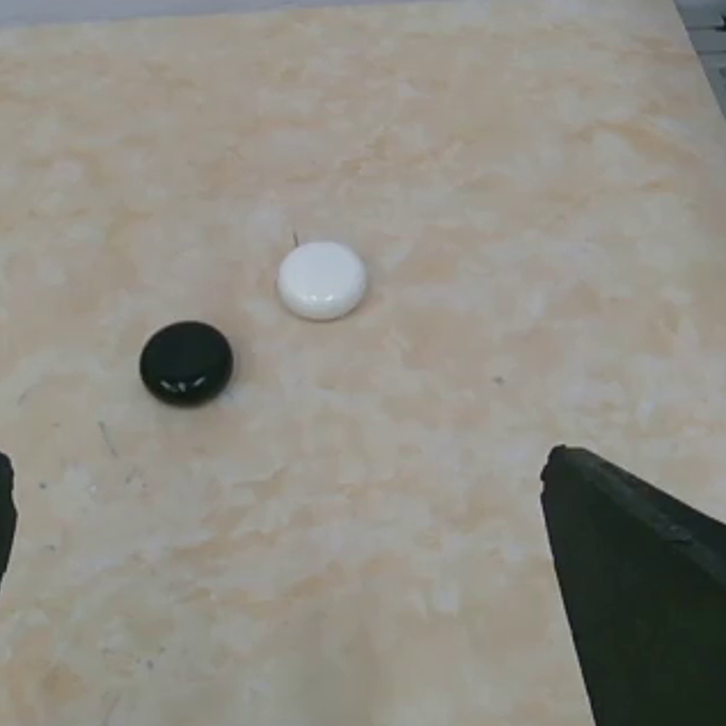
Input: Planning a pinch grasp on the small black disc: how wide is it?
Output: around 4.8 cm
